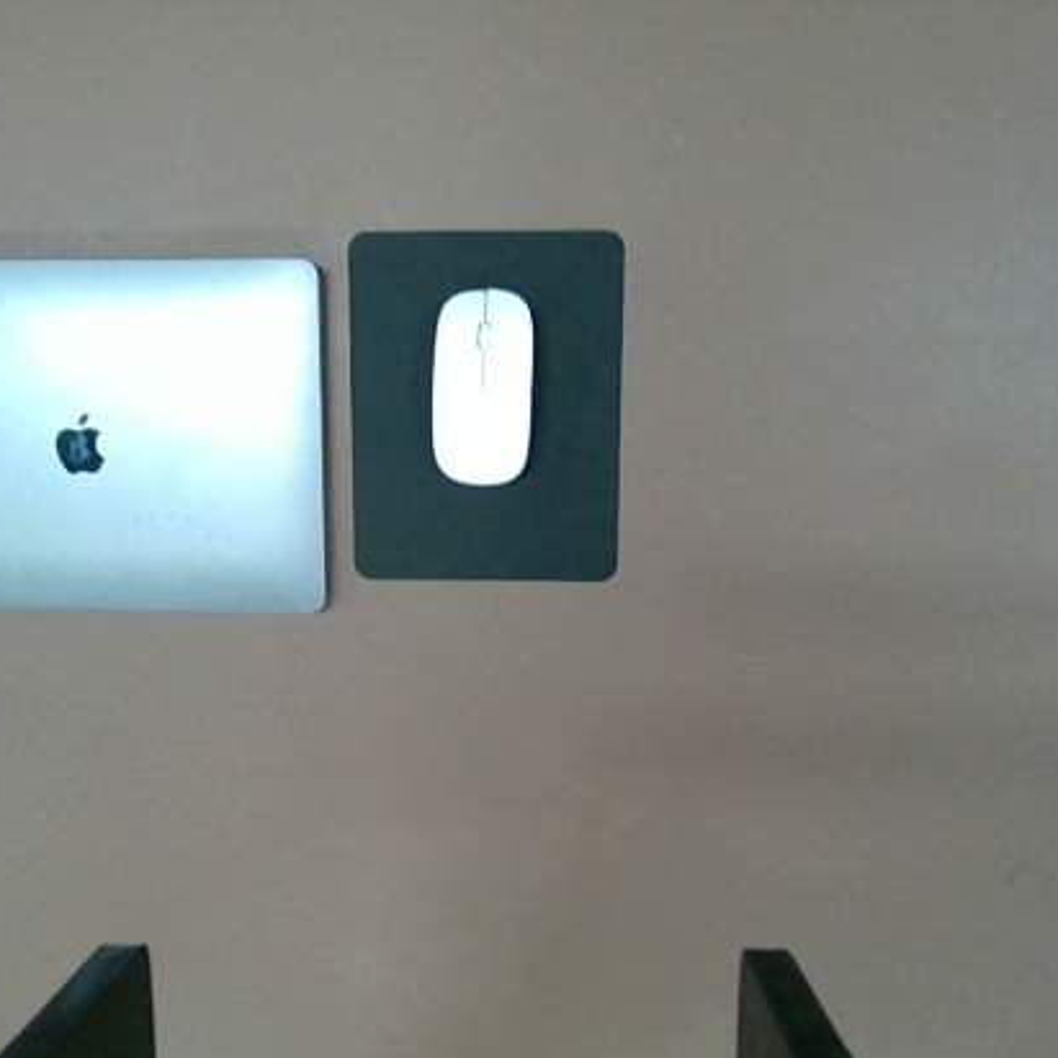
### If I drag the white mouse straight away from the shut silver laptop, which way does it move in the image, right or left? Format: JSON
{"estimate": "right"}

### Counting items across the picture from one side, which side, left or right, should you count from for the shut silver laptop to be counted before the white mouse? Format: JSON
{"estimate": "left"}

